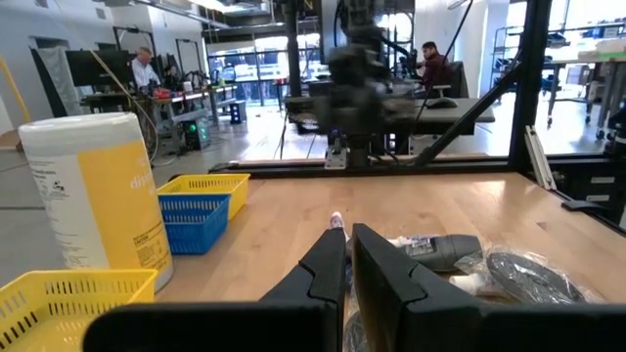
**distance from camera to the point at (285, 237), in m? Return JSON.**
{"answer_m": 0.494}

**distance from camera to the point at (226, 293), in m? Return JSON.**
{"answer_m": 0.376}

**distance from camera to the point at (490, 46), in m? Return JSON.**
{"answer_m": 3.927}

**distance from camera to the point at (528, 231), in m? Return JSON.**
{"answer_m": 0.461}

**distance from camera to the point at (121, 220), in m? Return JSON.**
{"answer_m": 0.333}

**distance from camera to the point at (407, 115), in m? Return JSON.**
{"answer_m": 0.451}

